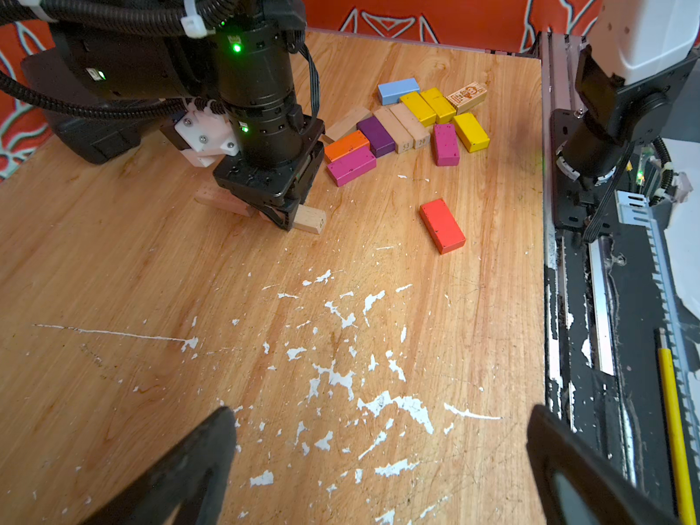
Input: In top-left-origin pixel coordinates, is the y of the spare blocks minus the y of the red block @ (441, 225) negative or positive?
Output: negative
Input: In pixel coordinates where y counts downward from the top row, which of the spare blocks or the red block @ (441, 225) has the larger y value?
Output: the red block
